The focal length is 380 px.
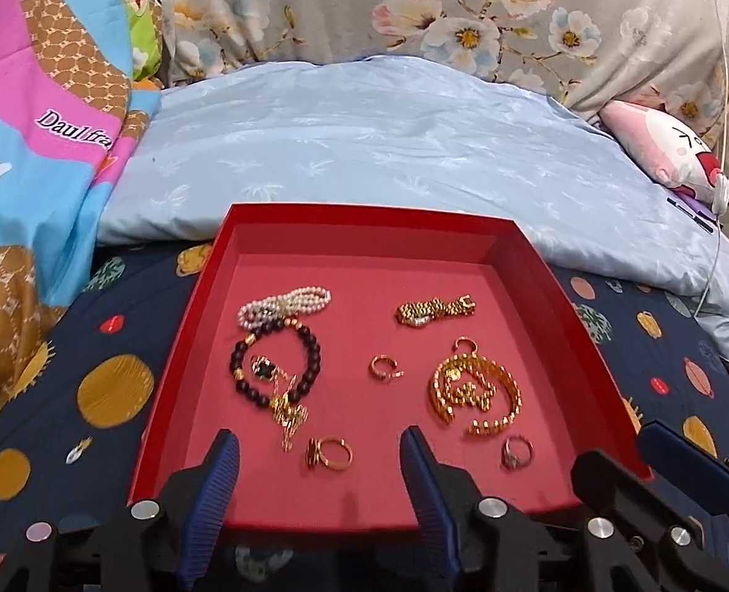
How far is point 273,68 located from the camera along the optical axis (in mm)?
825

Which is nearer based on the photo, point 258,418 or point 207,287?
point 258,418

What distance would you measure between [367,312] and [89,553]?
0.23 metres

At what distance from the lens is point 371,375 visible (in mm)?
232

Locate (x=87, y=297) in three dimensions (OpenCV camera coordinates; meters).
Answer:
(-0.232, -0.004, 0.262)

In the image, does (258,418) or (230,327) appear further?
(230,327)

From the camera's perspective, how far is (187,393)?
0.602 ft

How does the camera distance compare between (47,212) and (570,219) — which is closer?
(47,212)

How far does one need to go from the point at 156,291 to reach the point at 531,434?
29.0 centimetres

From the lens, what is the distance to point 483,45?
0.86 metres

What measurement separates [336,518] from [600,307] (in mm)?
310

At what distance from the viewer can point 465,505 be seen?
0.251 feet

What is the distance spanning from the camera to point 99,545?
5.4 cm

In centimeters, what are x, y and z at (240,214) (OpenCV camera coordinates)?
(-9.7, -6.7, 29.0)

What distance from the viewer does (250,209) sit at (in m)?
0.29

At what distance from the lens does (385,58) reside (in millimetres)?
896

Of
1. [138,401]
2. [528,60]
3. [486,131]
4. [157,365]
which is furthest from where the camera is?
[528,60]

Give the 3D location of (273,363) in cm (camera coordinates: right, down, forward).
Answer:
(-5.6, 4.1, 22.8)

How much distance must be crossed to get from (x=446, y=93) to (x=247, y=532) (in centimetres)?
93.1

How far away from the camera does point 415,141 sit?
496mm

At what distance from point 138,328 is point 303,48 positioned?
0.95 meters

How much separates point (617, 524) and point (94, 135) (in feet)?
1.75

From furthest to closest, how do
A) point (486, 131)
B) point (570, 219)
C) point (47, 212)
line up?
1. point (486, 131)
2. point (570, 219)
3. point (47, 212)
